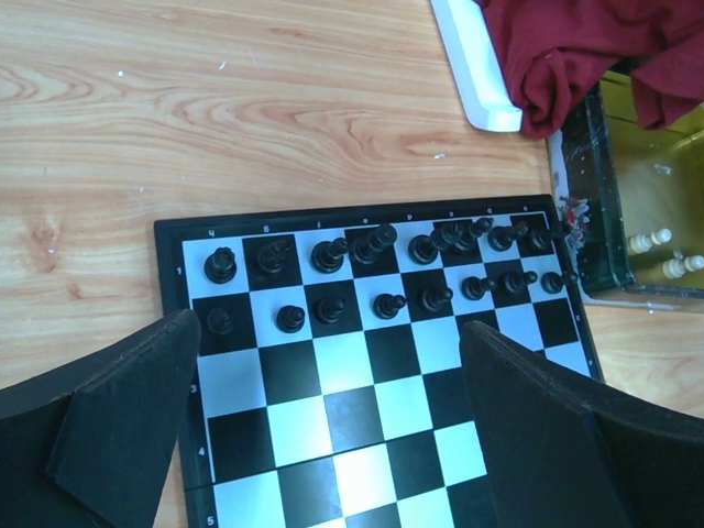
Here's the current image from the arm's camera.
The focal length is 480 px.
The scene depth at the board at (344, 424) is 26.2 centimeters.
The scene depth at point (48, 350) is 23.5 centimeters.
The scene depth at point (182, 270) is 25.3 centimeters.
The scene depth at point (613, 78) is 38.0 centimeters.
The scene depth at point (402, 507) is 26.1 centimeters.
